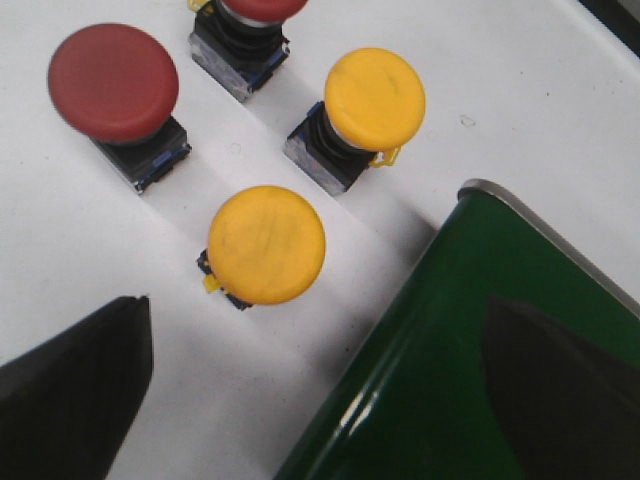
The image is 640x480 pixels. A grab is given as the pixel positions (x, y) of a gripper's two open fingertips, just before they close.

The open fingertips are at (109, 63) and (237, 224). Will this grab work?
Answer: No

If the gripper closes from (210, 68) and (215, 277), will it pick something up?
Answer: No

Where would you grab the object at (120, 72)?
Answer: [[36, 136], [207, 95]]

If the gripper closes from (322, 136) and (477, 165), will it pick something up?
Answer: No

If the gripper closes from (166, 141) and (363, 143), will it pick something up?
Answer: No

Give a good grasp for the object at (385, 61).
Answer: [[296, 75], [407, 172]]

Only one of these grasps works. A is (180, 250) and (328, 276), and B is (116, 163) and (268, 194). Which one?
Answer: A

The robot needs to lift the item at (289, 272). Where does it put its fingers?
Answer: [[204, 193], [313, 313]]

